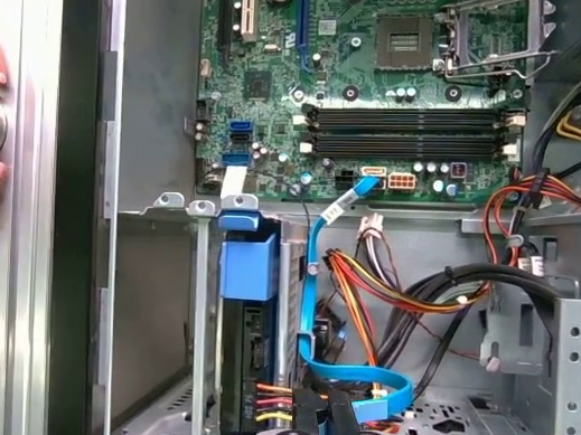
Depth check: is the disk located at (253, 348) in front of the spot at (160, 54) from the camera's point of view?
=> Yes.
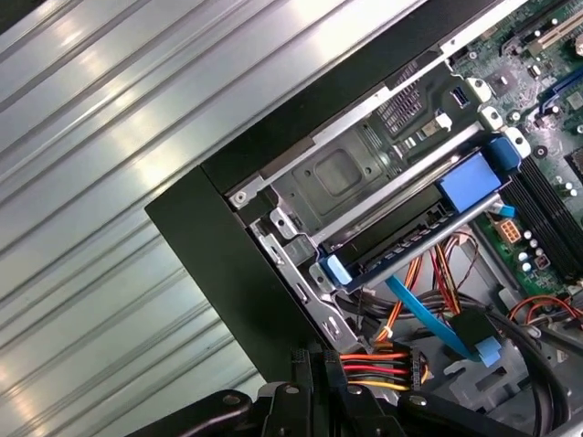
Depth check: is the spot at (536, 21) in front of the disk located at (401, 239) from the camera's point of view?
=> No.
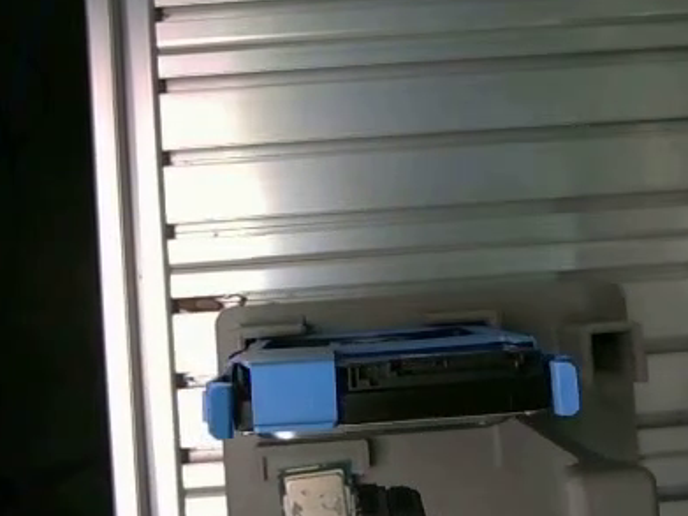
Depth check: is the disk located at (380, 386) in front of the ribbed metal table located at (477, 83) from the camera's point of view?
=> Yes.
